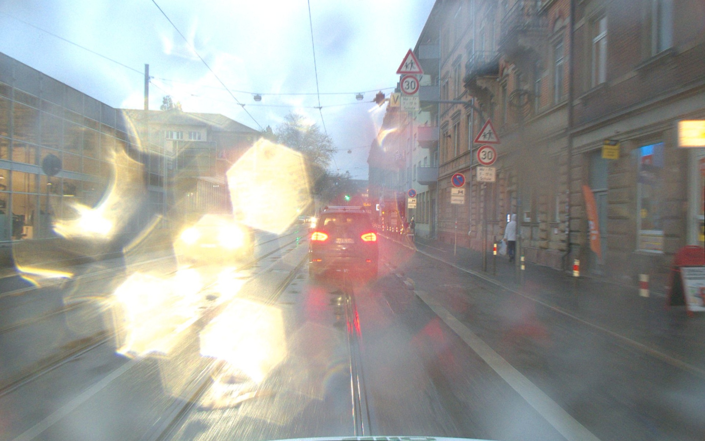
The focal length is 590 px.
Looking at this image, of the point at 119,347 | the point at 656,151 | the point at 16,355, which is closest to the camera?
the point at 16,355

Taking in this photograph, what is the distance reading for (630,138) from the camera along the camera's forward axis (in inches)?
560

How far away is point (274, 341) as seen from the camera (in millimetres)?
7325

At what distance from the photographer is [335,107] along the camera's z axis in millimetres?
17969

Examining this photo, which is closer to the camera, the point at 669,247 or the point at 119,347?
the point at 119,347

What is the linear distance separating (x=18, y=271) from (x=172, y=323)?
8.14 metres

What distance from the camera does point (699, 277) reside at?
9.89 meters

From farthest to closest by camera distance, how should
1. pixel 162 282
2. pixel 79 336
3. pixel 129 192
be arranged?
pixel 129 192 > pixel 162 282 > pixel 79 336

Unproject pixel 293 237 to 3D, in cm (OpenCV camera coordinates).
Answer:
(-160, 49, 1464)

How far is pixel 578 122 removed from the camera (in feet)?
56.7

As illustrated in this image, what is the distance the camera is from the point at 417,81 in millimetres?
17953

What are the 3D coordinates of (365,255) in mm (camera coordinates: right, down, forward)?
(190, 922, 14738)

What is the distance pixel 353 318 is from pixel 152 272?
549 centimetres

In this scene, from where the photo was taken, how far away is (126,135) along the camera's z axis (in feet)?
119

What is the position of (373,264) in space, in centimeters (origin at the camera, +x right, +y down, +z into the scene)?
(38, 112, 1476)

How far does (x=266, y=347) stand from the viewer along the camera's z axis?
7064mm

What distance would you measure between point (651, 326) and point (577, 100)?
10.5 metres

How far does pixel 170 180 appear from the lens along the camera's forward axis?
45.4 meters

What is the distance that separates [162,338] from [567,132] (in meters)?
14.3

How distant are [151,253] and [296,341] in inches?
679

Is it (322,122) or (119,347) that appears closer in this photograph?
(119,347)

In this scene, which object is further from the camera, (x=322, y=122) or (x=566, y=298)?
(x=322, y=122)

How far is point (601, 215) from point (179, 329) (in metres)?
12.5
